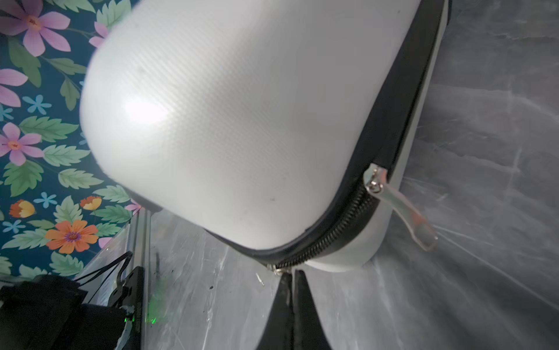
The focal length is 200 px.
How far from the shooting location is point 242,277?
238mm

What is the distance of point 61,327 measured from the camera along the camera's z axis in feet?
0.72

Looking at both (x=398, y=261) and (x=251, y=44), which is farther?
(x=398, y=261)

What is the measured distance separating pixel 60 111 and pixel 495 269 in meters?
0.69

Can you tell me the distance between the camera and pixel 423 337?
0.13m

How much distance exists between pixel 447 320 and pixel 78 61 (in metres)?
0.66

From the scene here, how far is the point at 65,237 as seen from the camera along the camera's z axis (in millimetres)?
466

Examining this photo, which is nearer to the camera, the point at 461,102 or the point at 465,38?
the point at 461,102

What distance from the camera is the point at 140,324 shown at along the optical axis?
286mm

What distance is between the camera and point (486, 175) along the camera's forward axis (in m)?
0.17

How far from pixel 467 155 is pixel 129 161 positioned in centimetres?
24.4

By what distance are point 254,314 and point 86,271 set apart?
0.55m

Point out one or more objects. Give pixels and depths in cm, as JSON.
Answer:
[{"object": "small zip slider", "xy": [277, 269], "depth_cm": 9.7}]

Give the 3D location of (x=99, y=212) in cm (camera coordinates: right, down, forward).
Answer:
(-48.1, 10.1, 48.7)

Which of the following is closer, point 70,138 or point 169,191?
point 169,191

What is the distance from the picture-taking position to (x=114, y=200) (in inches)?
19.53

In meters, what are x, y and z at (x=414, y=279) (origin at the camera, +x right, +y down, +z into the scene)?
(0.096, 0.080, 0.153)

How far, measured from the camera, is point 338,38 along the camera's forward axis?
65 millimetres
